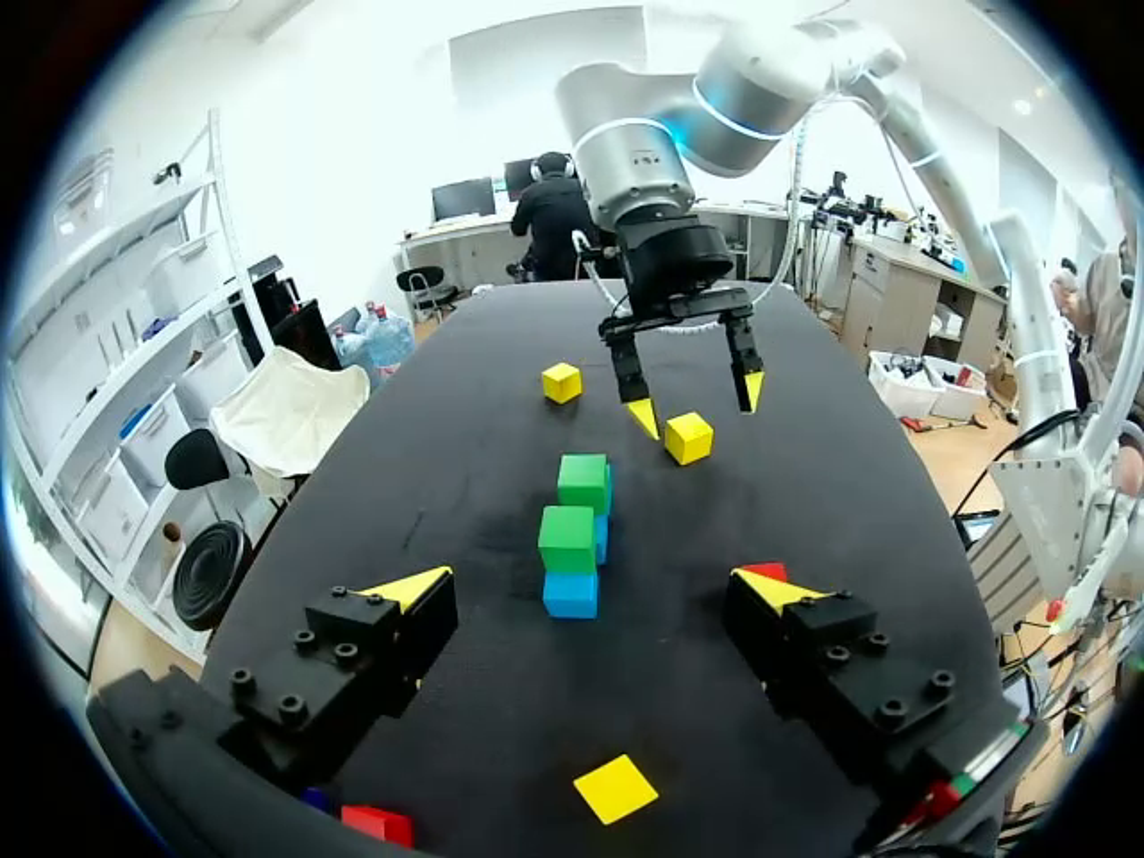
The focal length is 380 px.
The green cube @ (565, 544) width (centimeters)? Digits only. 3.2
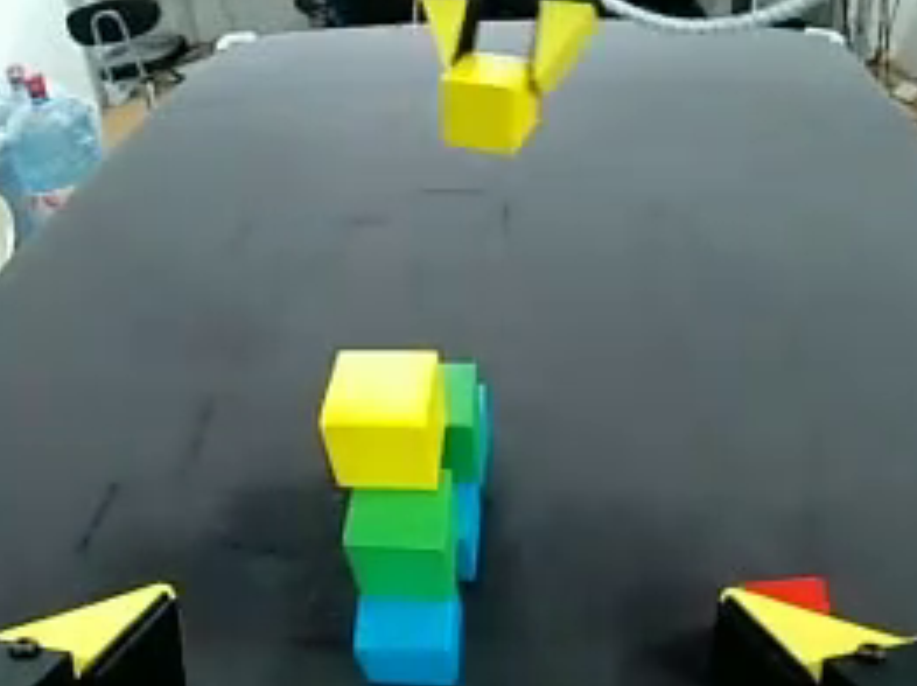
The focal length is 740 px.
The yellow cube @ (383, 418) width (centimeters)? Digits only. 3.4
